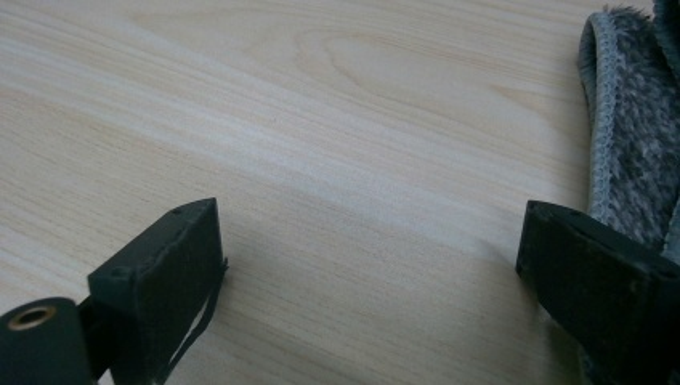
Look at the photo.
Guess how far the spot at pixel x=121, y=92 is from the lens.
Maybe 13.4 centimetres.
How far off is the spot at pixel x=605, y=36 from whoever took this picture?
Estimated at 11.9 centimetres.
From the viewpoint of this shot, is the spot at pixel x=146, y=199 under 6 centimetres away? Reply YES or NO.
NO
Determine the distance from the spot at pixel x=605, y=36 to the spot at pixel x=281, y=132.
Around 11.7 centimetres.
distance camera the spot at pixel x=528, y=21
Roughly 15.6 centimetres from the viewpoint.
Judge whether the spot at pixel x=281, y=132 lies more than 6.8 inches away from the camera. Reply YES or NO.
NO
